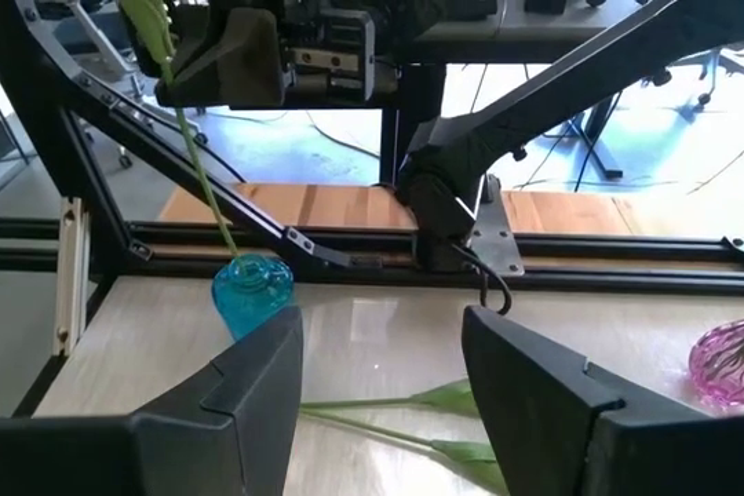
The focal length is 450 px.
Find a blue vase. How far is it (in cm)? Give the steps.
Pixel: (251, 290)
Opposite edges: (219, 312), (284, 264)
Size in pixels = √((284 - 219)² + (312 - 264)²) = 81 px
Physical size ≈ 6.7 cm
Distance = focal length · physical size / size in pixels = 450 · 6.7 / 81 = 37.2 cm
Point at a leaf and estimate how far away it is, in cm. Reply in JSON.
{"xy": [449, 398], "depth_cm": 37.5}
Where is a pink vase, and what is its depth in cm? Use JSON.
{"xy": [735, 364], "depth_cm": 35.3}
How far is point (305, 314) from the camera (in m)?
0.46
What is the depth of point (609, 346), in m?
0.42
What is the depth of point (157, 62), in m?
0.26
